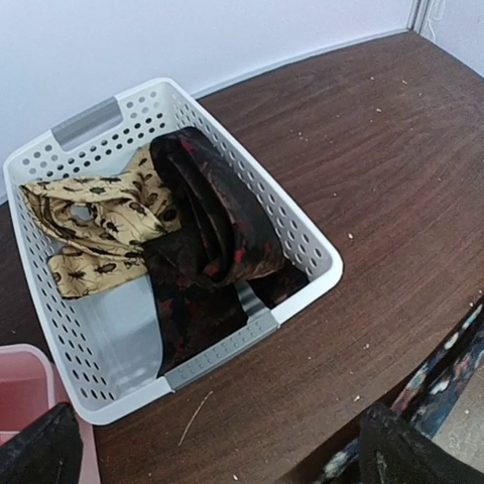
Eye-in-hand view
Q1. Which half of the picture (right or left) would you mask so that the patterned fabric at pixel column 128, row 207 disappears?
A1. Left

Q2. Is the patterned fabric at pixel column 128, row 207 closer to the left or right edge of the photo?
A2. Left

